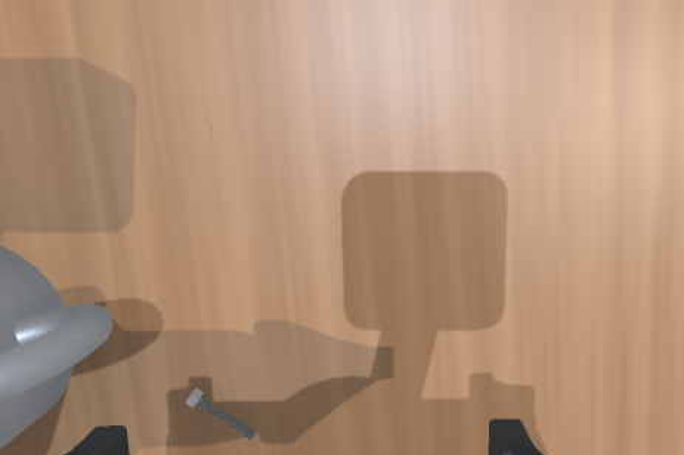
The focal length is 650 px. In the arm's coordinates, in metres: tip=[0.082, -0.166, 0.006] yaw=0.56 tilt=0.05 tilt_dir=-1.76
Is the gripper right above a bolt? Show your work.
Bolt: at (219, 414)
Spot straight below the gripper: (339, 341)
Error right in the picture ~ -0.042 m
Error up in the picture ~ -0.024 m
Picture right, in the arm's axes = (cos(yaw), sin(yaw)) = (cos(0.56), sin(0.56)) = (0.847, 0.531)
Picture up, in the arm's axes = (-sin(yaw), cos(yaw)) = (-0.531, 0.847)
Move = error right * picture right + error up * picture up = -0.042 * (0.847, 0.531) + (-0.024) * (-0.531, 0.847) = (-0.023, -0.043) m
Goal = tip + move = (0.082, -0.166) + (-0.023, -0.043) = (0.059, -0.209) m
Distance to move = sqrt((-0.023)**2 + (-0.043)**2) = 0.049 m
Lined up (within 0.02 m)? 0.049 >= 0.02, so no
